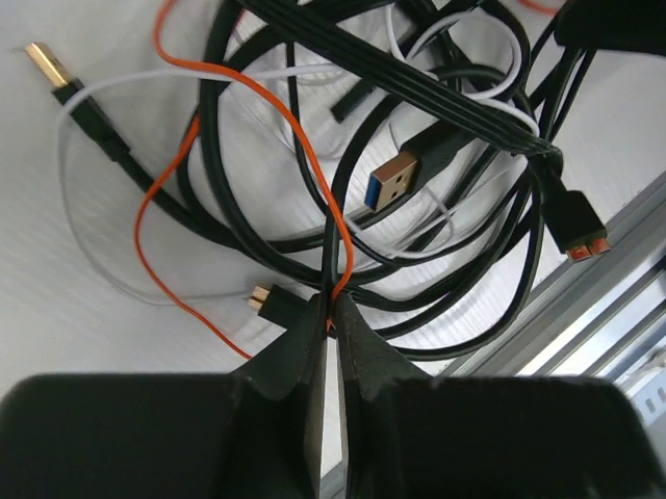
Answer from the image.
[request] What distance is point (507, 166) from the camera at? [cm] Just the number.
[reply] 19.2
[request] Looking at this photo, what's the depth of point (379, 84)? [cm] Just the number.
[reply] 9.9
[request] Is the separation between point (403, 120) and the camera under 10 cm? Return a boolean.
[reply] false
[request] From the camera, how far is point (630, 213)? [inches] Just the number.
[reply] 9.0
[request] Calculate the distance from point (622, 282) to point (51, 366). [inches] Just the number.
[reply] 11.8
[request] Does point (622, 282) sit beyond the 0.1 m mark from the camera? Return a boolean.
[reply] true
